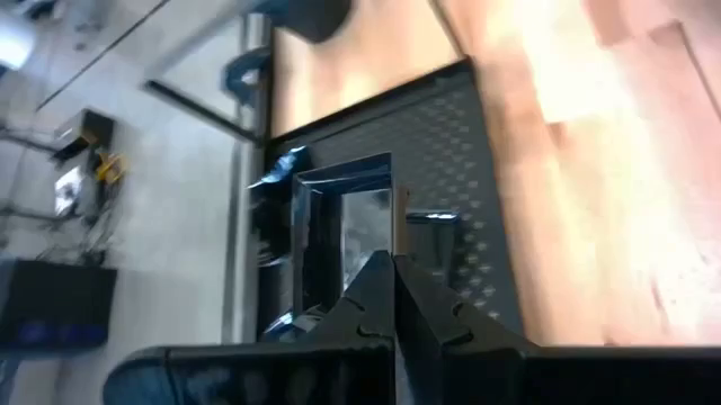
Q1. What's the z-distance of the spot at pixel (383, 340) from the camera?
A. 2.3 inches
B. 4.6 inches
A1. A

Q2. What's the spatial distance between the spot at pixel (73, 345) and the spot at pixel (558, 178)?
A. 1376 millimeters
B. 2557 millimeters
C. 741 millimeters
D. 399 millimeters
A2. B

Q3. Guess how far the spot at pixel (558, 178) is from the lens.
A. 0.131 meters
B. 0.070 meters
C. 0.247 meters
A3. C

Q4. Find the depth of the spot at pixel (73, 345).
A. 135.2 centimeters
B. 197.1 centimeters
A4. B

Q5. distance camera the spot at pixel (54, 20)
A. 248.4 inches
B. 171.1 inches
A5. B

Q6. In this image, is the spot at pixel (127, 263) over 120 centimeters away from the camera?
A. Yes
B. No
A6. A

